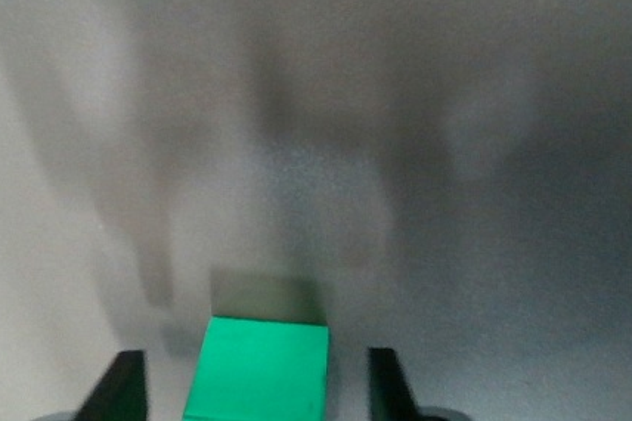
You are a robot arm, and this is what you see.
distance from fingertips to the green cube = 3 centimetres.
